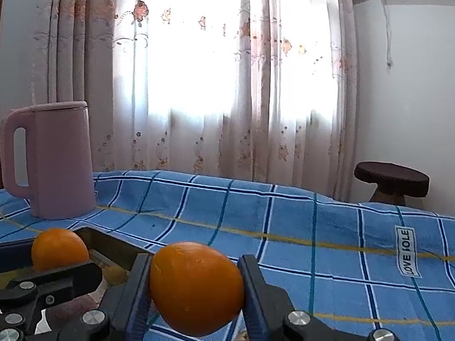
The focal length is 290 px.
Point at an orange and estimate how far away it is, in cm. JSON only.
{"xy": [196, 285], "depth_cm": 9.4}
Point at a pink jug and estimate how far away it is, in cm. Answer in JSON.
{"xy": [57, 133], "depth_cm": 47.2}
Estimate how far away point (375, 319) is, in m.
0.241
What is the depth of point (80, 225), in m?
0.472
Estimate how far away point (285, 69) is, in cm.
163.0
